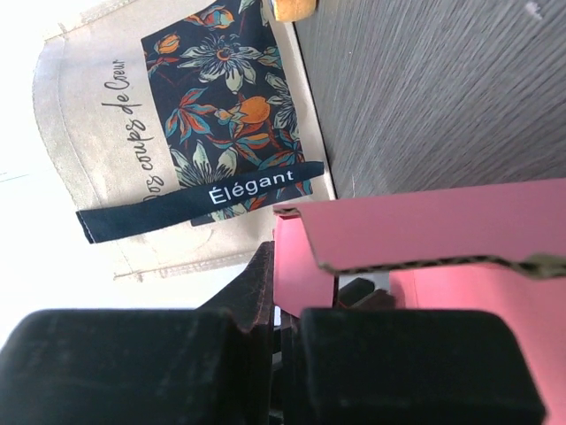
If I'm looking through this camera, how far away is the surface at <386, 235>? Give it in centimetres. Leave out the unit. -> 6.3
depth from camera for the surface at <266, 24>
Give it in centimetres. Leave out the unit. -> 34.7
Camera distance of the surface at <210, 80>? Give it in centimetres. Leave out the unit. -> 33.0
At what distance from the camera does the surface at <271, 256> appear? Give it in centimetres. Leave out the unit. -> 12.9
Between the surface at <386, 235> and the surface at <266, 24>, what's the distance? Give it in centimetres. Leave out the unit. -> 34.6
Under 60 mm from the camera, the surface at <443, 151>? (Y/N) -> N
